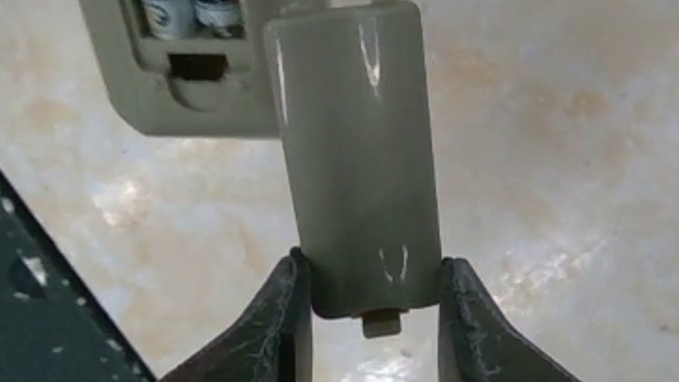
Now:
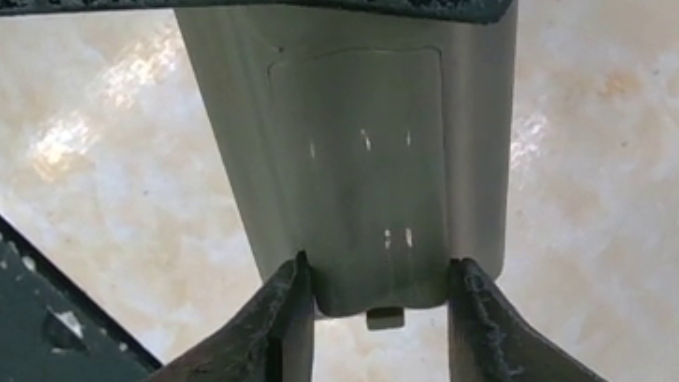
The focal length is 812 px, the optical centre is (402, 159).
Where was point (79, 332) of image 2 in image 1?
[43, 279]
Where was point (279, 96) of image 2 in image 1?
moved
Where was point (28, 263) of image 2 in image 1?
[7, 205]
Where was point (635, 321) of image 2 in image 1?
[586, 349]
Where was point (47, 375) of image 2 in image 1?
[7, 318]
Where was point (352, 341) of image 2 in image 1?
hidden
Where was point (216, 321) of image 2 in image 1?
[172, 288]
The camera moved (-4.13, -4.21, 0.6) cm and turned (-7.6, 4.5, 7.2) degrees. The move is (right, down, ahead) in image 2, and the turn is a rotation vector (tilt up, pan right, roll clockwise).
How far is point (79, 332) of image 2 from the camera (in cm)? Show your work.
Same point in image 1: (43, 279)
Lens distortion: small
Without the rotation = (43, 279) rotated by (7.6, -4.5, -7.2) degrees = (-18, 222)
Disparity in y = 222 − 332 = -110 px
Pixels from centre = 222 − 159 = 63 px
Depth = (focal length × move down − pixels from centre × move ahead) ÷ disparity = (812 × (-4.21) − 63 × 0.6) ÷ (-110) = (-3418.52 − 37.8) ÷ (-110) = -3456.32 ÷ (-110) = 31.4 cm
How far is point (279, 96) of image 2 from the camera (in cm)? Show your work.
Same point in image 1: it moved, so can't triangulate
Depth ≈ 11.7 cm
